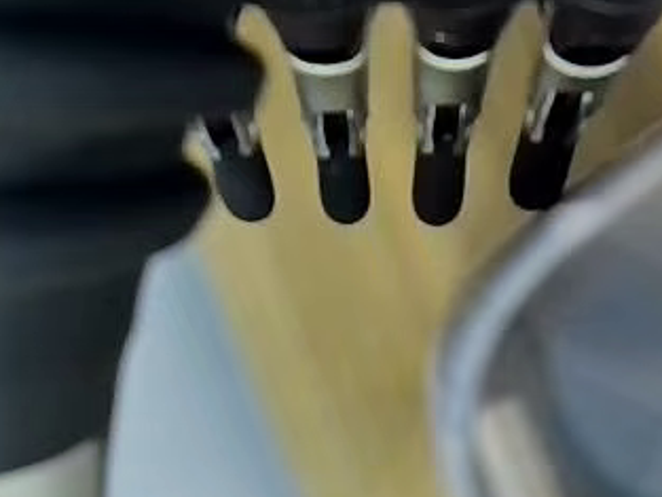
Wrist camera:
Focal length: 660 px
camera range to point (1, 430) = 7 centimeters
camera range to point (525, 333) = 18 centimeters
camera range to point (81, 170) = 6 centimeters
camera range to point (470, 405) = 14 centimeters
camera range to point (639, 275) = 17 centimeters
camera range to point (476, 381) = 14 centimeters
